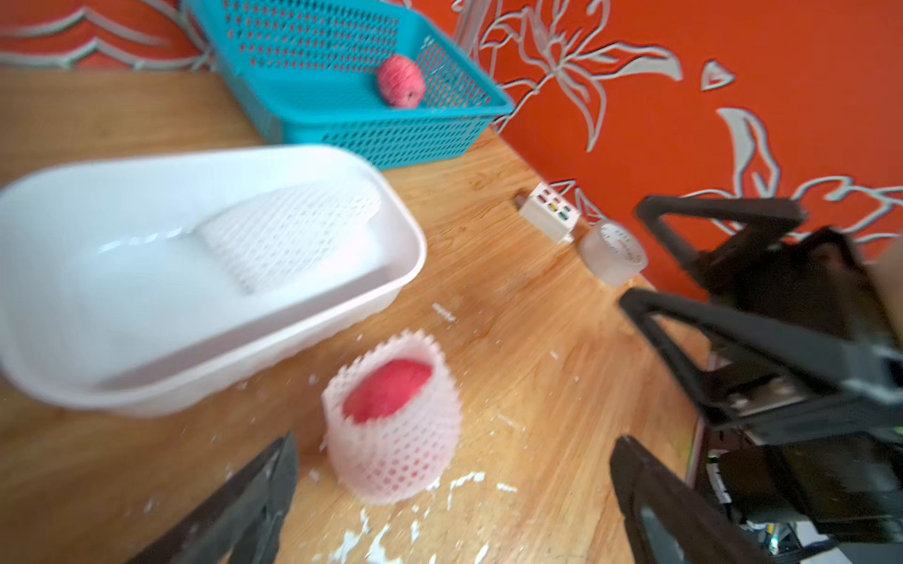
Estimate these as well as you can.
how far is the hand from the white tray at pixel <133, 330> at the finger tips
around 25.3 cm
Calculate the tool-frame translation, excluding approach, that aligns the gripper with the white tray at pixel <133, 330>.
left 22.2 cm, down 4.2 cm
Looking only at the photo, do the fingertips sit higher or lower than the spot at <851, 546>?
higher
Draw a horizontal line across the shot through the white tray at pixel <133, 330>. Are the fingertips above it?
no
